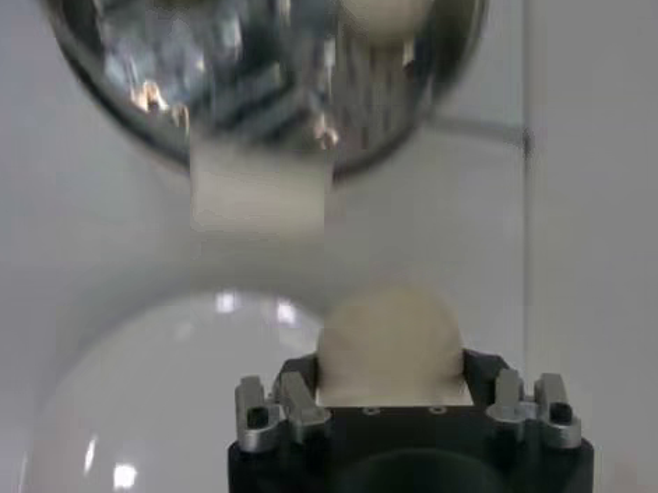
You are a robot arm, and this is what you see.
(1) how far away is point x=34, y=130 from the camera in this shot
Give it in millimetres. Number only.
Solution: 458
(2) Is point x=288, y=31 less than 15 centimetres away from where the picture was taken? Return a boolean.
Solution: False
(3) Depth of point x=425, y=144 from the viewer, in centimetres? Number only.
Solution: 53.6
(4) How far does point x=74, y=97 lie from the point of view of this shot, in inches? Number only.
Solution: 18.5
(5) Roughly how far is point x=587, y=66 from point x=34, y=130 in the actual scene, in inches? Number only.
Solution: 25.8
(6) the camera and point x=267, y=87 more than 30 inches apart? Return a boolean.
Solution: False
